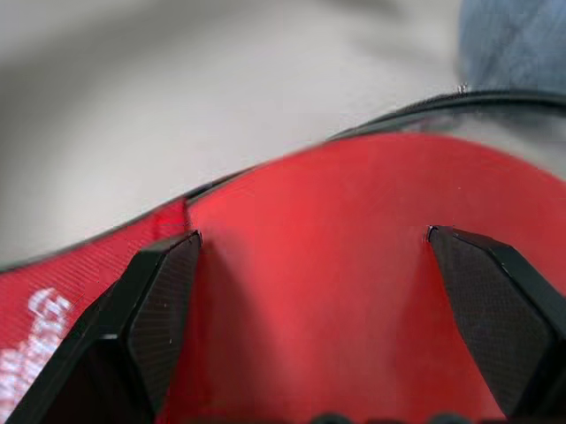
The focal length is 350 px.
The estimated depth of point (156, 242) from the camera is 8.4 centimeters.
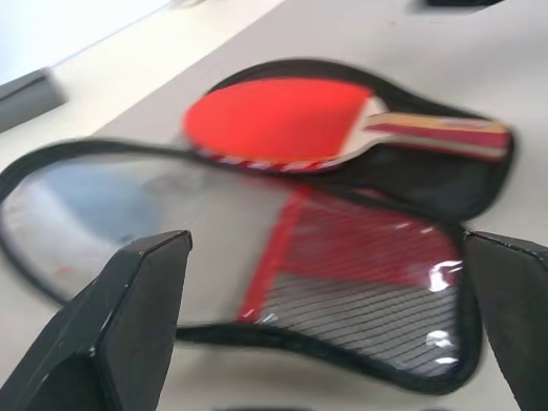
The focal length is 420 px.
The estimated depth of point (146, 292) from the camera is 7.5 centimeters.
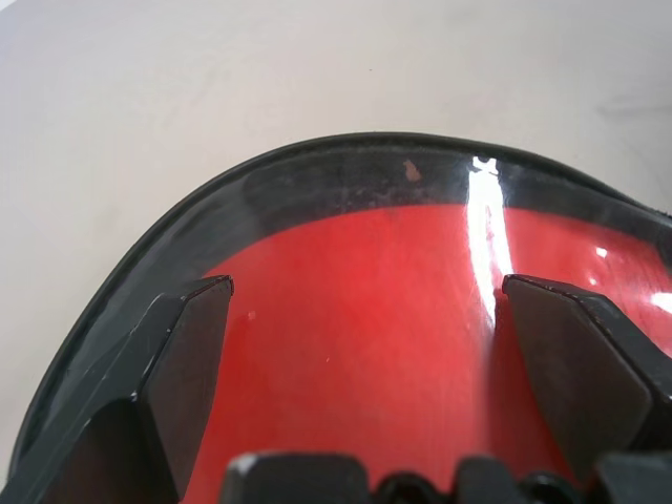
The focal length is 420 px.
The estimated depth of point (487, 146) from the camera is 13.8 centimeters.
